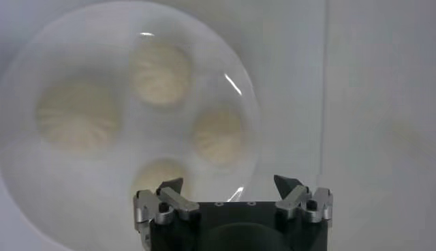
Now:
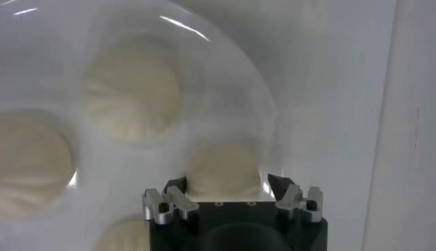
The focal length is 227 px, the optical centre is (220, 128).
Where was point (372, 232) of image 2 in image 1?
[322, 178]
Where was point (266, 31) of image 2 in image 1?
[242, 36]
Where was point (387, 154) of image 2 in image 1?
[327, 122]
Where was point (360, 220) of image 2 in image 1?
[313, 170]
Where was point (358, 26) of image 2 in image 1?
[300, 36]
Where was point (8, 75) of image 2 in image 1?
[80, 58]
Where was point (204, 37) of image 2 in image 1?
[205, 38]
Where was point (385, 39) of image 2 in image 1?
[318, 44]
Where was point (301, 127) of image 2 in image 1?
[268, 101]
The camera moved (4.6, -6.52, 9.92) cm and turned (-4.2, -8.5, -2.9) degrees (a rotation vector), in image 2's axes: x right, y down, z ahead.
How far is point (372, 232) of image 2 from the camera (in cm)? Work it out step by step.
Match in image 1: (322, 178)
Lens distortion: small
With the camera's turn undone = (322, 178) rotated by (4.2, 8.5, 2.9) degrees = (361, 170)
Shift in y = 170 − 232 = -62 px
Pixels from centre = 170 − 128 = 42 px
Depth = (focal length × move down − pixels from centre × move ahead) ÷ shift = (227 × (-6.52) − 42 × 9.92) ÷ (-62) = (-1480.04 − 416.64) ÷ (-62) = -1896.68 ÷ (-62) = 30.6 cm
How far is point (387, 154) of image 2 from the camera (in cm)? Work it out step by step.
Match in image 1: (327, 122)
Lens distortion: small
With the camera's turn undone = (327, 122) rotated by (4.2, 8.5, 2.9) degrees = (373, 111)
Shift in y = 111 − 154 = -43 px
Pixels from centre = 111 − 128 = -17 px
Depth = (focal length × move down − pixels from centre × move ahead) ÷ shift = (227 × (-6.52) − (-17) × 9.92) ÷ (-43) = (-1480.04 − (-168.64)) ÷ (-43) = -1311.4 ÷ (-43) = 30.5 cm
